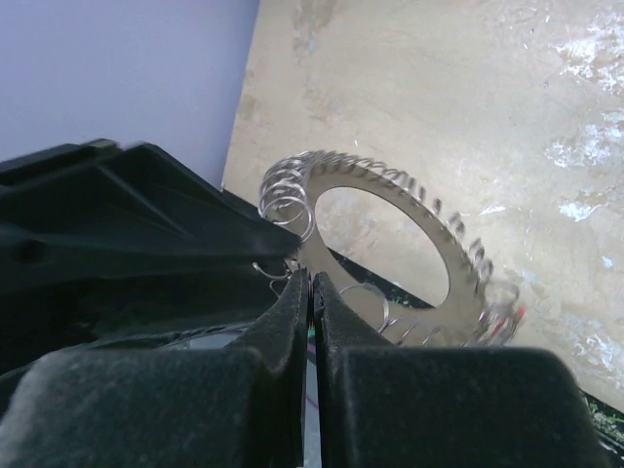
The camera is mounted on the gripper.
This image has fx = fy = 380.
Q: From the camera, how far is point x=258, y=67? Measure in centimetres.
A: Roughly 63.9 cm.
Q: How do point x=566, y=268 and point x=209, y=325 compare, which is closer to the camera?
A: Point x=209, y=325 sits closer.
Q: Would you say point x=536, y=453 lies more than 4 cm from where the camera is?
A: nope
Q: Does point x=269, y=80 appear closer to the camera than point x=45, y=124 in this picture?
A: nope
